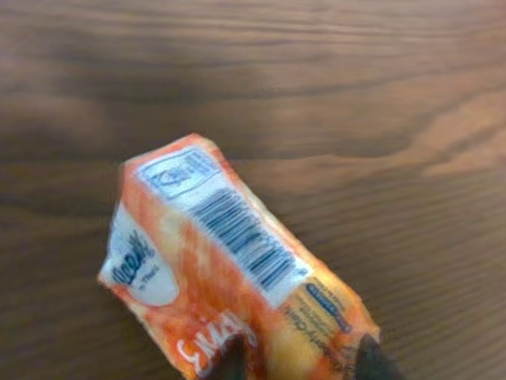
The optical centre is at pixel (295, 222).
**Question:** Determine where the packet lies with respect to the gripper's fingertips, reporting x, y, z in inches with camera axes x right, y down, z forward.
**Answer:** (-0.7, -0.9, -0.2)

**Question:** Output the position of the barcode minus the position of the fingertips, along camera axes x right, y down, z forward, in inches.
**Answer:** (-0.3, -1.1, -0.3)

